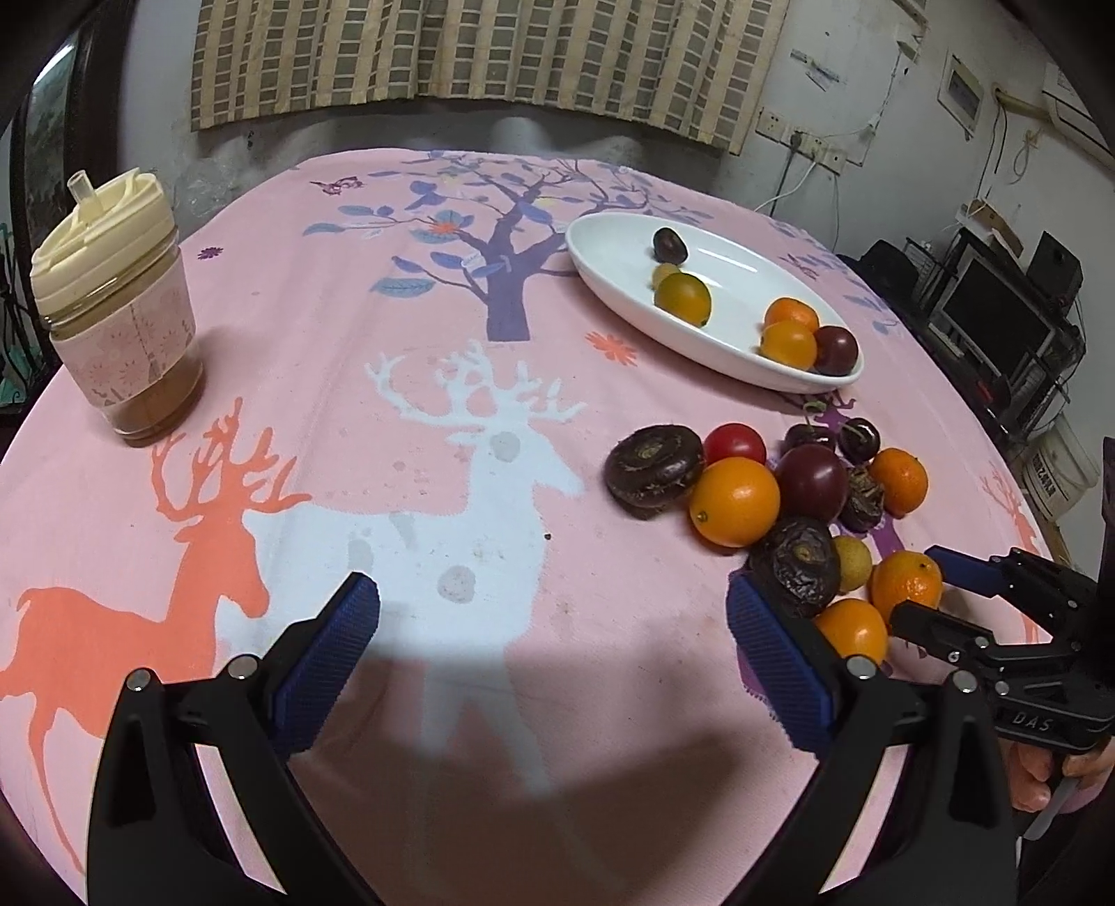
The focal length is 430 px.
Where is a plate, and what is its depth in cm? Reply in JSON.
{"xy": [610, 247], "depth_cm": 33.3}
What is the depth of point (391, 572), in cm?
13.7
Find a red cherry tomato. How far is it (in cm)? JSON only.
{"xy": [733, 438], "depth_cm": 18.3}
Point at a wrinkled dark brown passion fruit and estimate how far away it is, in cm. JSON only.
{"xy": [652, 467], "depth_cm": 16.0}
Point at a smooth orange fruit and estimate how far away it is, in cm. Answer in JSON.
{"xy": [733, 504], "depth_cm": 15.2}
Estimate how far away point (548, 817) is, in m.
0.09
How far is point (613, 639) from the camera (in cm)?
13.7
